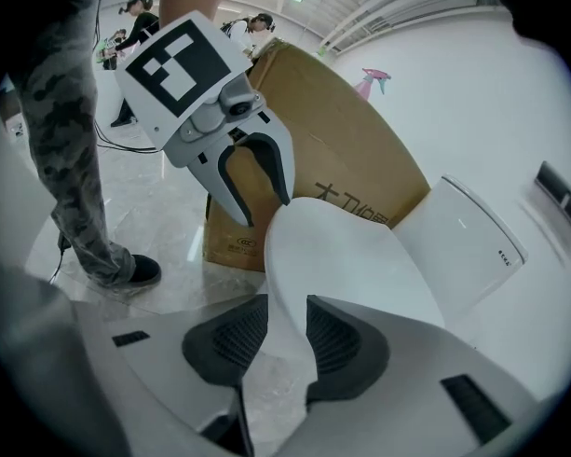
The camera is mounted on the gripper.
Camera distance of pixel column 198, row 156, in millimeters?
That's 115 millimeters.
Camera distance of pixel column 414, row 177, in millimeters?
That's 340 millimeters.
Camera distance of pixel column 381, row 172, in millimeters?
That's 328 millimeters.
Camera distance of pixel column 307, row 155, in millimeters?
That's 291 millimeters.
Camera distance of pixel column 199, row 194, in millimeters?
That's 772 millimeters.
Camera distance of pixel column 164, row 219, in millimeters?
That's 572 millimeters.
